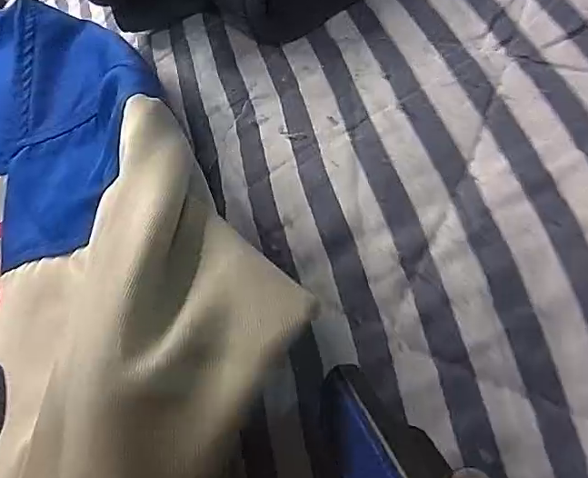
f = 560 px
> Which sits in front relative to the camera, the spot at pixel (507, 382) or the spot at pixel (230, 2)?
the spot at pixel (507, 382)
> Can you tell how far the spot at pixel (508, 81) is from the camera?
17 cm
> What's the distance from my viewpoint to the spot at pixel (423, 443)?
9 cm
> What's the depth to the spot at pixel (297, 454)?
16 cm
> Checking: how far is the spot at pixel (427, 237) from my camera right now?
17 cm
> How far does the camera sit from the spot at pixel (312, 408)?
17 cm
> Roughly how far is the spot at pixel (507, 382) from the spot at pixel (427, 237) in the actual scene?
5 cm
